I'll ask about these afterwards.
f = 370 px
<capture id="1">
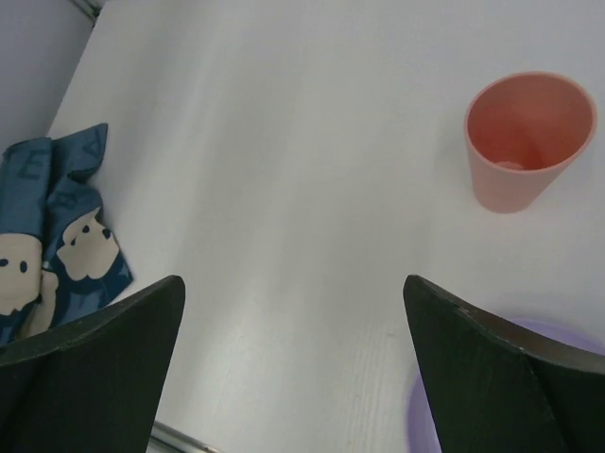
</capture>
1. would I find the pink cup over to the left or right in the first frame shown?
right
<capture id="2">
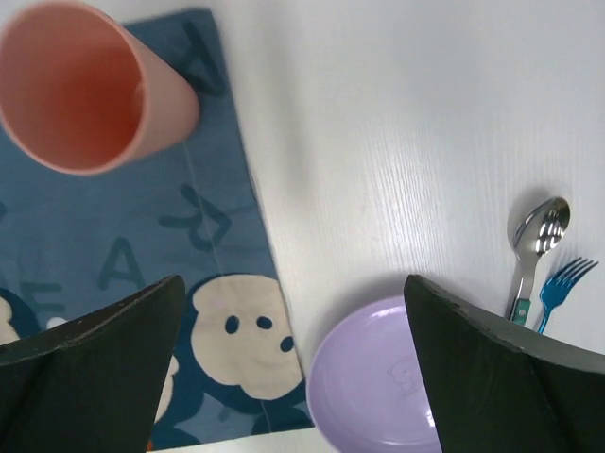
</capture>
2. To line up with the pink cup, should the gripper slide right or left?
left
